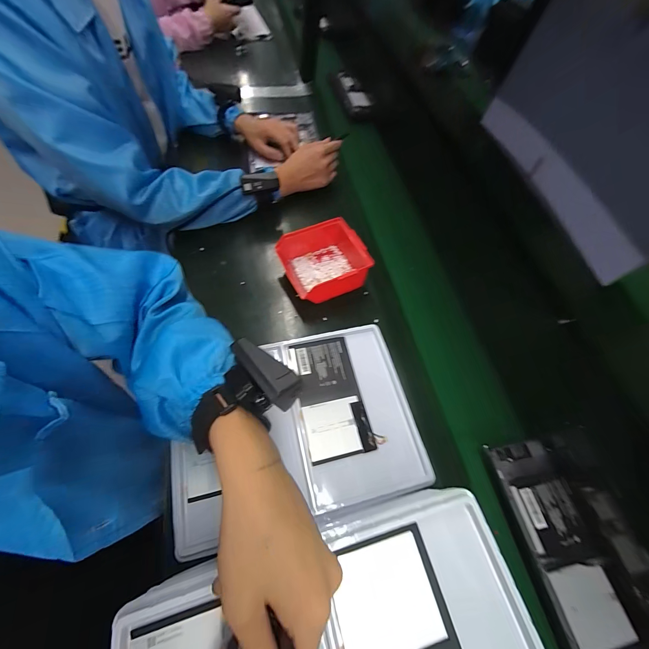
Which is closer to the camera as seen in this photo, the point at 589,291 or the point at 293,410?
the point at 293,410

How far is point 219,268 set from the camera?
0.552 meters

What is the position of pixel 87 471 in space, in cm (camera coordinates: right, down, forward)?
(-19.2, 11.9, 24.3)

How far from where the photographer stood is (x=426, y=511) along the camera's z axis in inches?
11.15

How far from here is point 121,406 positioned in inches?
13.10

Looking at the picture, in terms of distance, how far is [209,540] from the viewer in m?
0.354

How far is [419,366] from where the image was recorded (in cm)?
56.7

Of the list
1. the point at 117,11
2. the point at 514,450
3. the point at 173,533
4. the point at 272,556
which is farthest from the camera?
the point at 117,11

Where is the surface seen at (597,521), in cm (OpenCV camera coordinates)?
(35.2, 25.4, 38.6)

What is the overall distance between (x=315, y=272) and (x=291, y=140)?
1.087 ft

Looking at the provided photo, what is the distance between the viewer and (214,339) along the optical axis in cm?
27.3

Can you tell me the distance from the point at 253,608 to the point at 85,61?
64.5cm

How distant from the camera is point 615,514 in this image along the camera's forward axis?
1.287ft

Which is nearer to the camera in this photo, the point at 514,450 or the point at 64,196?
the point at 514,450

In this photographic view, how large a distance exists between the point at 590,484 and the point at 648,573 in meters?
0.100

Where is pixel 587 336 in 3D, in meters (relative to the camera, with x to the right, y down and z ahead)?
(0.818, 0.036, 0.934)

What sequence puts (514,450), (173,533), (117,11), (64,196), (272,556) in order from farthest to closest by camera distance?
(64,196), (117,11), (514,450), (173,533), (272,556)

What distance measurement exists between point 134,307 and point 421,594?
410 mm

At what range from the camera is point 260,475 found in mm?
209

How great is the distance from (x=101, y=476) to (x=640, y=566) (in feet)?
2.009

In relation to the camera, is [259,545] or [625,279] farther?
[625,279]

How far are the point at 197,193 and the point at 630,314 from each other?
116.4 centimetres

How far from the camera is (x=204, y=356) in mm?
263
